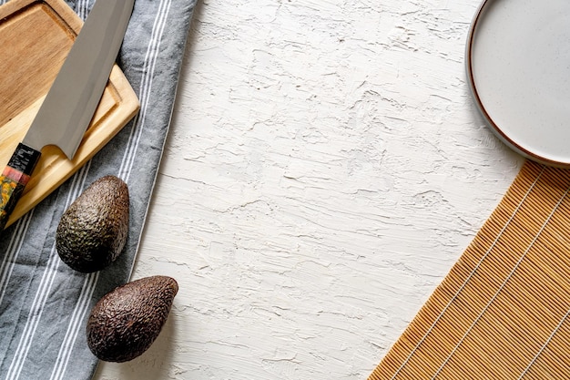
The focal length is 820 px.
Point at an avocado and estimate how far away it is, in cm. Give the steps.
Pixel: (95, 226)
Edge pixels: (74, 269), (118, 178)
Span in pixels = sqrt((118 - 74)**2 + (269 - 178)**2) = 101 px
Real span ~ 9.8 cm
Distance = focal length * real span / span in pixels = 820 * 9.8 / 101 = 79.6 cm
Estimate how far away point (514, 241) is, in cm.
84.9
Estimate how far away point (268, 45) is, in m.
0.868
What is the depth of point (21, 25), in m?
0.830
